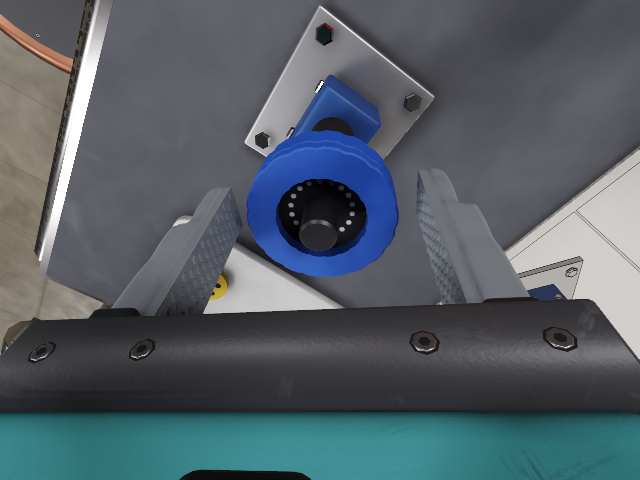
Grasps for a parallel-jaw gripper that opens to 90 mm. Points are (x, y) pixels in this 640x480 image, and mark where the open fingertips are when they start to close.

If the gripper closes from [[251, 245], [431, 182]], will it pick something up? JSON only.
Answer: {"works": true}

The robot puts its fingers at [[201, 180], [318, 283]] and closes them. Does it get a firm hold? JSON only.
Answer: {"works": false, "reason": "slips"}

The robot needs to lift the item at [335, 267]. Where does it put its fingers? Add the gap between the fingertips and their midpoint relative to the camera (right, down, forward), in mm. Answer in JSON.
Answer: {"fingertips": [[230, 184], [418, 209]], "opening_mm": 82, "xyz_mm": [2, -19, 152]}

